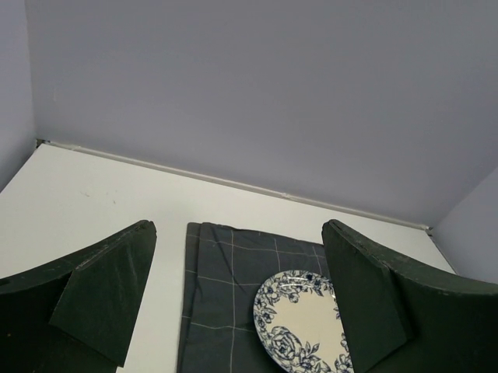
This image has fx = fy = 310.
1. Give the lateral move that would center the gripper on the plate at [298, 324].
89 mm right
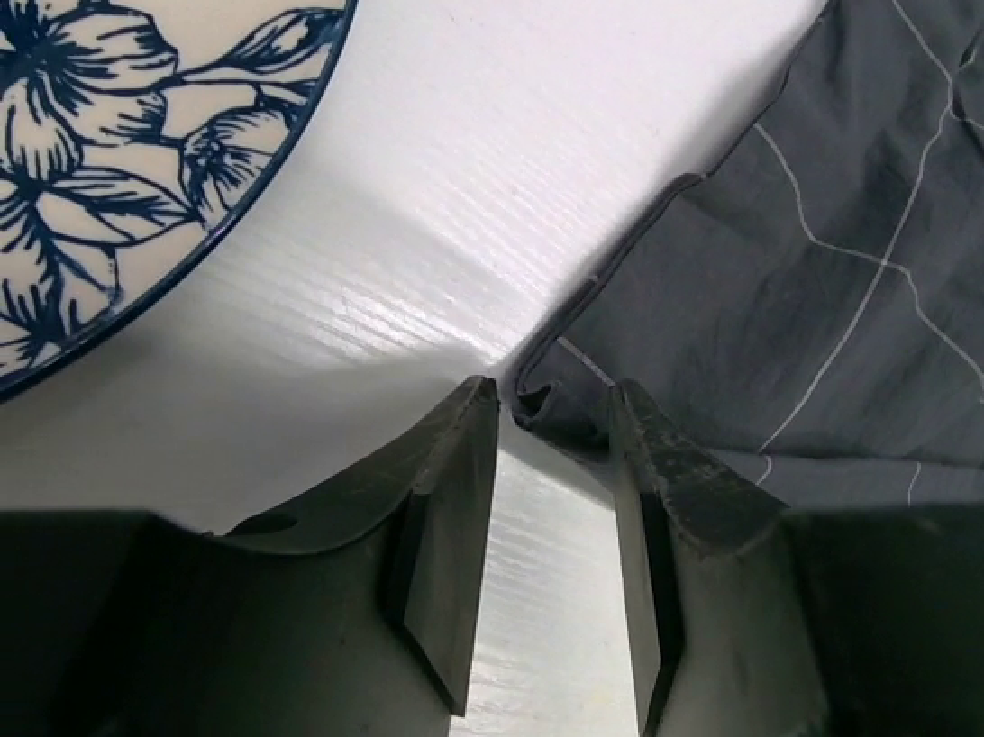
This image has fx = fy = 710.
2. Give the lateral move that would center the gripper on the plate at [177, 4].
63 mm left
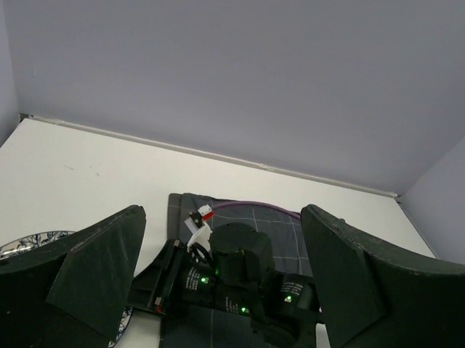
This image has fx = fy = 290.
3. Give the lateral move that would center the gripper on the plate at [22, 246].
311 mm left
